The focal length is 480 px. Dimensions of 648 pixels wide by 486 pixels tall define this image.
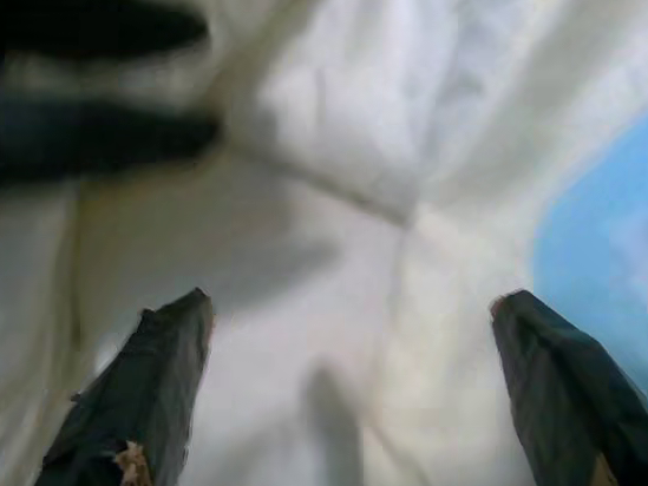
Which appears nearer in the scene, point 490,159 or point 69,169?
point 69,169

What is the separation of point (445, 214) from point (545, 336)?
88 millimetres

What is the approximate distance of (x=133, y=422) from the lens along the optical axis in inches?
2.55

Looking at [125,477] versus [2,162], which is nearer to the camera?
[125,477]

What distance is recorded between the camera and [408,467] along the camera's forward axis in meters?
0.136

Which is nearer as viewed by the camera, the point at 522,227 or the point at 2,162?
the point at 2,162

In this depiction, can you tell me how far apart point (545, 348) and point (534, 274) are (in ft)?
0.204

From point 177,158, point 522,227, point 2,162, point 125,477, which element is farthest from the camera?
point 522,227

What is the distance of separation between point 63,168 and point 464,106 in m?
0.137

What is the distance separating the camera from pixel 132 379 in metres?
0.072

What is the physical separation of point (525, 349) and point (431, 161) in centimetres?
10.2

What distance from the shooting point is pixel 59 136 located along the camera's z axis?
0.101 metres

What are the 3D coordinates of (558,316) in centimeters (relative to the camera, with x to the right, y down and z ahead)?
(4.3, 1.4, 9.0)

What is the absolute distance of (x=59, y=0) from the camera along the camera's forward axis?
136 mm

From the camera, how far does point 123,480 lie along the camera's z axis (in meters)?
0.063

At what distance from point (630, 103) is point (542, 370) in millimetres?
109

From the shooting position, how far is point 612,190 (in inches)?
5.49

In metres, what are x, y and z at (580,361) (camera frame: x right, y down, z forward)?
(0.040, 0.019, 0.076)

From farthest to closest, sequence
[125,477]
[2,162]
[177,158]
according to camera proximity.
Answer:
[177,158], [2,162], [125,477]

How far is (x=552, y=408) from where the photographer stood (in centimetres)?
7.9

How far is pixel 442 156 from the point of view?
0.580ft

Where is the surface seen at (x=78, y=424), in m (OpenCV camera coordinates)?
(-0.034, 0.025, 0.065)

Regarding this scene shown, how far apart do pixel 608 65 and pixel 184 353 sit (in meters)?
0.159
